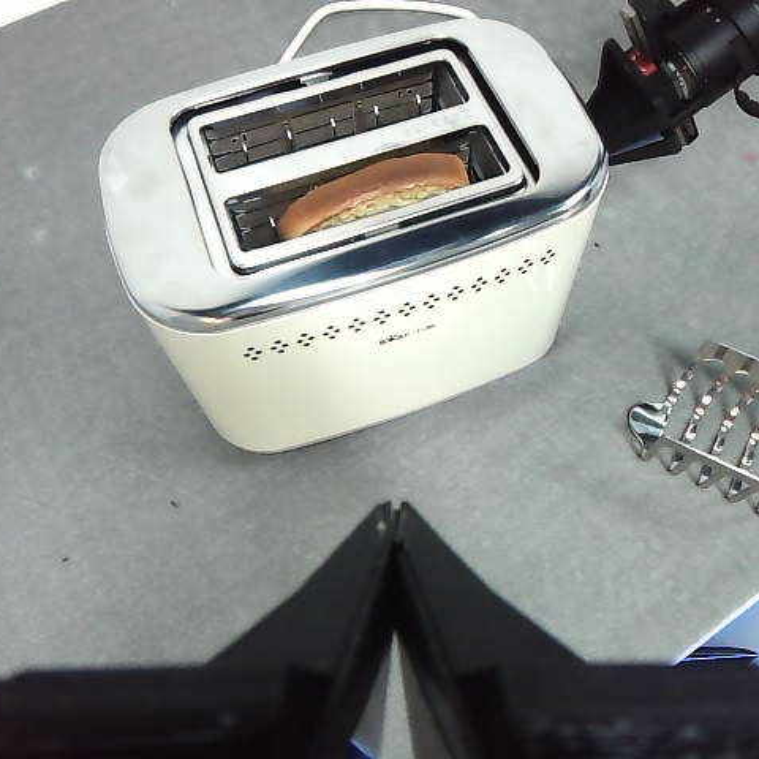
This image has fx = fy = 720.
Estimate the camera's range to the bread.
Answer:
about 34.8 centimetres
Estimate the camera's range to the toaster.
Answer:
about 34.7 centimetres
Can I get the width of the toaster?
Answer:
about 23.3 centimetres
